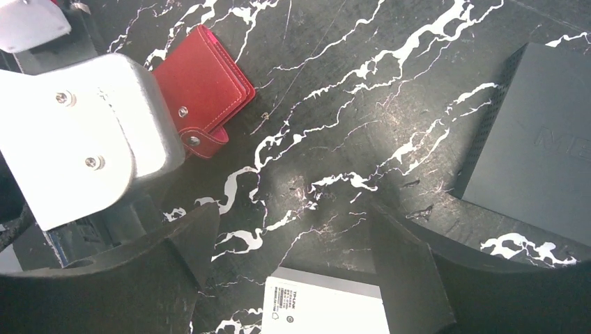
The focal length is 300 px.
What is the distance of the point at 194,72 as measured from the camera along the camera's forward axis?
23.6 cm

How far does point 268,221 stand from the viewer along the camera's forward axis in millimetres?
245

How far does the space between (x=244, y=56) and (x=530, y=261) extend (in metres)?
0.25

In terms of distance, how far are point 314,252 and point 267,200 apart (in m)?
0.06

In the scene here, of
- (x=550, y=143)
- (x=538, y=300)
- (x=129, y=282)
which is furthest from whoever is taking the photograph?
(x=550, y=143)

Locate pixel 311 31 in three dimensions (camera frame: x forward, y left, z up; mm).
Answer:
(231, -12, 106)

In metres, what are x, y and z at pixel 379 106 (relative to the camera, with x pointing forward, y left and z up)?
(0.219, -0.061, 0.047)

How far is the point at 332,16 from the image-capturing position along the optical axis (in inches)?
8.90

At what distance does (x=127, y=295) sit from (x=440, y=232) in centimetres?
19.9

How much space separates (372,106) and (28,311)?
0.21 metres

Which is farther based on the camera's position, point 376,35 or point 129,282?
point 376,35

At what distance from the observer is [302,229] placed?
0.24m

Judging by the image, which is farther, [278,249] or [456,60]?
[278,249]

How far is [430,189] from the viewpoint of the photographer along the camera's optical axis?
0.21 m

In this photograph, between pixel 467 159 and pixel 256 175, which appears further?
pixel 256 175

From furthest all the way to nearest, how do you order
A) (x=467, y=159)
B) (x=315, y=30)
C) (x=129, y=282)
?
(x=315, y=30) > (x=467, y=159) > (x=129, y=282)

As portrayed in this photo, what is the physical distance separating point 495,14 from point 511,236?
0.15 metres

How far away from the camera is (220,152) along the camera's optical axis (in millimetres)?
255

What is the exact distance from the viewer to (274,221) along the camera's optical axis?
0.799 feet

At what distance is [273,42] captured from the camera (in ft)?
0.79

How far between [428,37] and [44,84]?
8.52 inches

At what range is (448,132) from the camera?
0.680 feet

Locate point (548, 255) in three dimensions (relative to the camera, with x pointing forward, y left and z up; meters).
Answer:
(0.194, -0.164, -0.056)
